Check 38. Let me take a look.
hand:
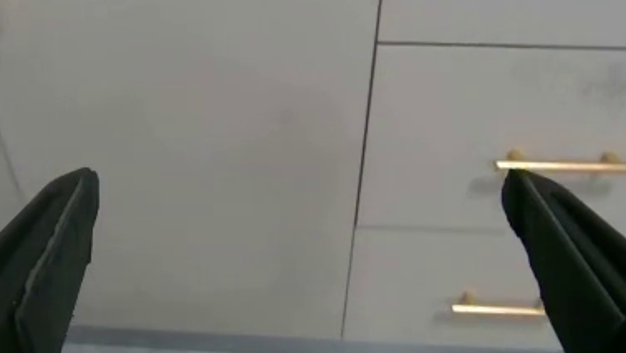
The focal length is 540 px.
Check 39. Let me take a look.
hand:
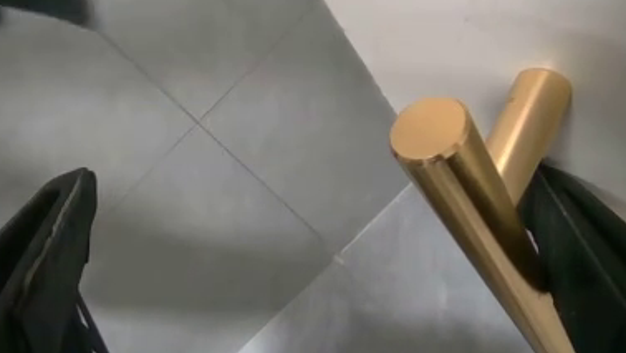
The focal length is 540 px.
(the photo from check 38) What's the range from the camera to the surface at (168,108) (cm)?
51.9
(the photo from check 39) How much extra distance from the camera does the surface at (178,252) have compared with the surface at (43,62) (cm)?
21.2
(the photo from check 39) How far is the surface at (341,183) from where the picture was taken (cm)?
75.9
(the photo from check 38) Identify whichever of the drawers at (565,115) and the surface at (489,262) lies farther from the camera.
surface at (489,262)
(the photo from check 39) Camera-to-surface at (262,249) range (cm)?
77.4
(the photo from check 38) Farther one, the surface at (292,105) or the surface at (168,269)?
surface at (168,269)
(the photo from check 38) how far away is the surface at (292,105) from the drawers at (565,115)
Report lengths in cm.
25.2
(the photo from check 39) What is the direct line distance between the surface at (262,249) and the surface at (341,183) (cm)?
14.8
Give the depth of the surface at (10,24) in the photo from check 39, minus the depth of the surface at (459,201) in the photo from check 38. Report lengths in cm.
-10.2
